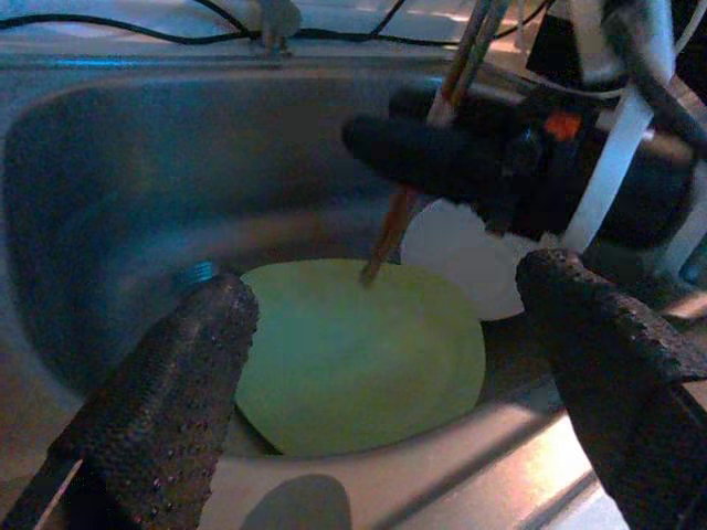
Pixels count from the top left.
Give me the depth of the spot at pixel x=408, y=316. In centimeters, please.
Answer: 39.5
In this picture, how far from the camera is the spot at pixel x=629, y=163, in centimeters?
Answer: 14.4
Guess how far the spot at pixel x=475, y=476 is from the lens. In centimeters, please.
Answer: 12.2
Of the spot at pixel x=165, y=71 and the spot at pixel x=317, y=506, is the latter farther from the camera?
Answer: Nope.
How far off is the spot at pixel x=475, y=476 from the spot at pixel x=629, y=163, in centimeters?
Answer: 11.0
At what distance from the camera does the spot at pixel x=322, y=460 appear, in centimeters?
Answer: 12.4
